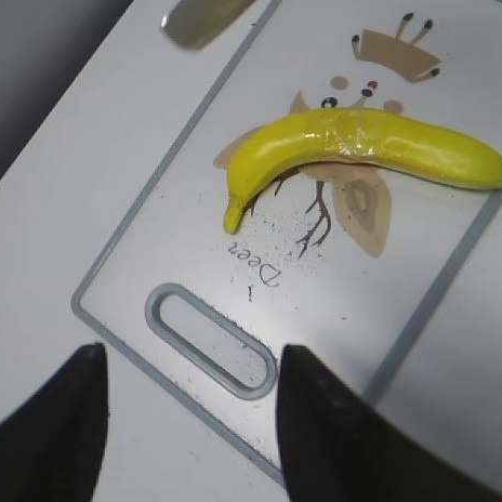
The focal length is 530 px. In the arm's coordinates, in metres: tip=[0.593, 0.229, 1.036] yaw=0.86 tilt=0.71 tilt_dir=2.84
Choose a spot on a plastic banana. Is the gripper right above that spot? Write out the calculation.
Plastic banana: pixel (369, 135)
Spot straight below the gripper: (312, 397)
Gap right in the picture ≈ 0.050 m
Gap up in the picture ≈ 0.162 m
Picture right, in the arm's axes = (cos(yaw), sin(yaw)) = (cos(0.86), sin(0.86)) = (0.652, 0.758)
Picture up, in the arm's axes = (-sin(yaw), cos(yaw)) = (-0.758, 0.652)
Move = gap right * picture right + gap up * picture up = 0.050 * (0.652, 0.758) + 0.162 * (-0.758, 0.652) = (-0.090, 0.144) m
Target = tip + move = (0.593, 0.229) + (-0.090, 0.144) = (0.503, 0.373) m
Distance to move = sqrt((-0.090)^2 + 0.144^2) = 0.170 m
Lined up (within 0.02 m)? 0.170 >= 0.02, so no
